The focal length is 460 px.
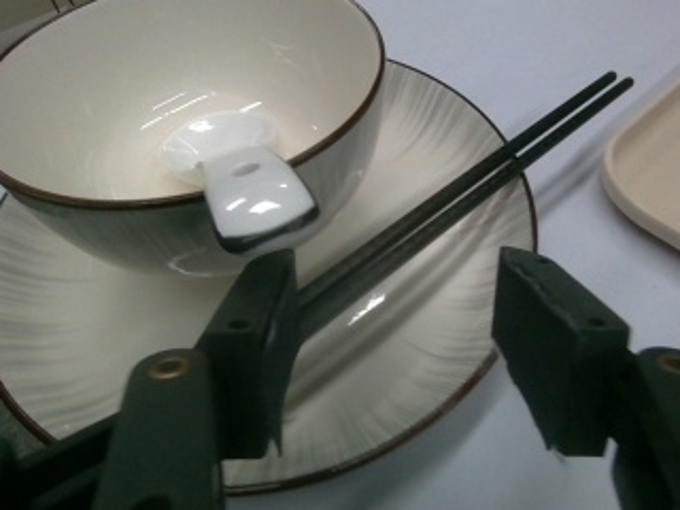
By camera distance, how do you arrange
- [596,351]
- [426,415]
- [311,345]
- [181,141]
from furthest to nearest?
[181,141]
[311,345]
[426,415]
[596,351]

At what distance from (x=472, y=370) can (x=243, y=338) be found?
7.2 centimetres

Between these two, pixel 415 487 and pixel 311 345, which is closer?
pixel 415 487

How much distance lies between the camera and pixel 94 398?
0.450 feet

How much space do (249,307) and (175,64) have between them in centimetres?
13.2

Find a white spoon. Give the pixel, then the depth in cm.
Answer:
[241,185], 8.5 cm

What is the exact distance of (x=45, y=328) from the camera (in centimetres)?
14.9

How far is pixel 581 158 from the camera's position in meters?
0.203

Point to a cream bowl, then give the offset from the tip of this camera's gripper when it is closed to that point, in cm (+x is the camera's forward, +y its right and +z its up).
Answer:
(168,105), offset (6.2, -7.7, 6.4)

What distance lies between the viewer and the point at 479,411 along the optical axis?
14.2cm

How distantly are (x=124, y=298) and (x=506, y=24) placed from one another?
0.251m

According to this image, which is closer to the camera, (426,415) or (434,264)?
(426,415)

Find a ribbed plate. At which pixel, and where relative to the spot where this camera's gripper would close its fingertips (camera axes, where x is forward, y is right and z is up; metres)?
(434,160), offset (0.075, 0.026, 0.046)

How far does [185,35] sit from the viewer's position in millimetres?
169

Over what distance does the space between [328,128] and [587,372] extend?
122mm

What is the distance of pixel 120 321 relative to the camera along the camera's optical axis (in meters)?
0.159

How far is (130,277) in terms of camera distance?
169 mm

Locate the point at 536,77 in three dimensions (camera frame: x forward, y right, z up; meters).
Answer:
(0.237, 0.103, 0.093)

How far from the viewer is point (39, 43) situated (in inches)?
5.89

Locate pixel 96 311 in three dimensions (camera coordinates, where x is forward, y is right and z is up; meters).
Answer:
(0.160, -0.084, -0.019)
